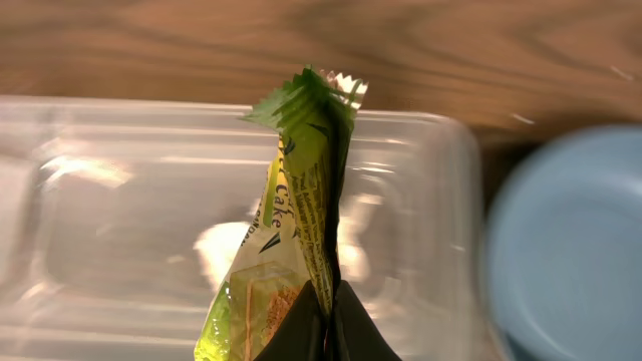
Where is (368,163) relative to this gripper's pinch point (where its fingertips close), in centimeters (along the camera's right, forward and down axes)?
(3.7, 16.8, -4.8)

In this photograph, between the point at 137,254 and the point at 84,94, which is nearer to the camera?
the point at 137,254

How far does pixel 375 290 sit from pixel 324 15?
0.241 meters

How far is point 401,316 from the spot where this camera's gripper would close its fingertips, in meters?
0.173

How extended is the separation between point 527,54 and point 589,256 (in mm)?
173

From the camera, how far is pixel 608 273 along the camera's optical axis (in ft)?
0.795

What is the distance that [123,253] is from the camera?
10.22 inches

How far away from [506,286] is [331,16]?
26.8cm

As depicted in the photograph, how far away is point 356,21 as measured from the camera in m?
0.292

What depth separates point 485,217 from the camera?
0.255m

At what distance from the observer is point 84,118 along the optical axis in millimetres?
282

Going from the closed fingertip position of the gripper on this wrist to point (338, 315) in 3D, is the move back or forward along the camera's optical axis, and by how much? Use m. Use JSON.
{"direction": "back", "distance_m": 0.025}

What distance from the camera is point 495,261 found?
9.78 inches

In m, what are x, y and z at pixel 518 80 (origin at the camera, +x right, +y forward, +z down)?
(0.166, 0.276, -0.086)

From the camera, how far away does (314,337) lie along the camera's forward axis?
2.54 inches

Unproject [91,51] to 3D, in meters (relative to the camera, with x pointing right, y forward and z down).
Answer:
(-0.214, 0.297, -0.120)

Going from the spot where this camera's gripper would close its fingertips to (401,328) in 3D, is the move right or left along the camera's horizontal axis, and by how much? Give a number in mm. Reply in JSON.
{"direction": "right", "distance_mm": 59}

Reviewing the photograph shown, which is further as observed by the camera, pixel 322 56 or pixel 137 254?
pixel 322 56

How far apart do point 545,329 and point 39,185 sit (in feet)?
1.367

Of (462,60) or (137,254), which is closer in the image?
(137,254)

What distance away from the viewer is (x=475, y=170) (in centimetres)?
26.2

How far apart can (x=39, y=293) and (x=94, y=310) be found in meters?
0.048

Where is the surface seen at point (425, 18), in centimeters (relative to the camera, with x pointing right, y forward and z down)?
(9.1, 29.0, -14.6)

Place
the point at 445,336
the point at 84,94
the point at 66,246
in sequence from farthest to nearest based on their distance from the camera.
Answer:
the point at 84,94, the point at 66,246, the point at 445,336

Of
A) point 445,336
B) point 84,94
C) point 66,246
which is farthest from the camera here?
point 84,94

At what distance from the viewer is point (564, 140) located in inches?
10.41
